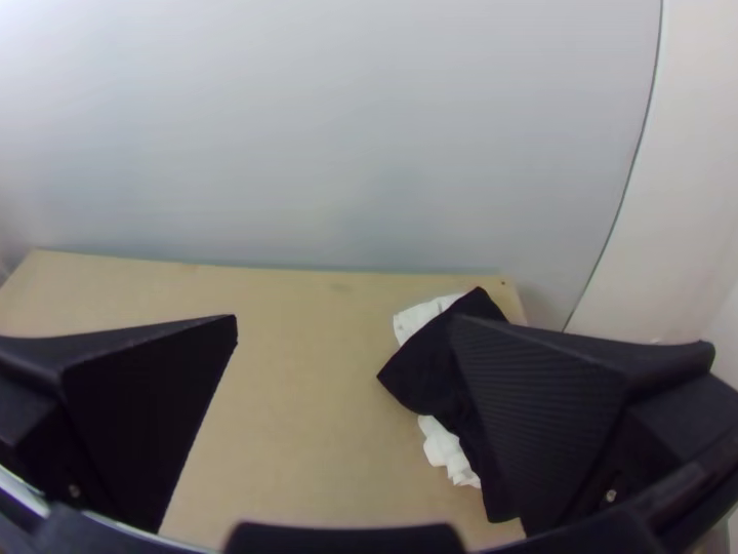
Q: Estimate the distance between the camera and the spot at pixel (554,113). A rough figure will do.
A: 494 mm
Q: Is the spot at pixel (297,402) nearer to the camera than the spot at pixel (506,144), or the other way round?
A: the spot at pixel (297,402)
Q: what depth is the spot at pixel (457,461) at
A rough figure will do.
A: 346 mm
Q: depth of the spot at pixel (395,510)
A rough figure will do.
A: 338 mm
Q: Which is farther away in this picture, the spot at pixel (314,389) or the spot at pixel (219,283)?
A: the spot at pixel (219,283)
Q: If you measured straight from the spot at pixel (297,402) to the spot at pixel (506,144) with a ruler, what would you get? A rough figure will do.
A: 517 mm
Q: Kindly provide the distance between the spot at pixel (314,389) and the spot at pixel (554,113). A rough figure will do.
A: 577 mm
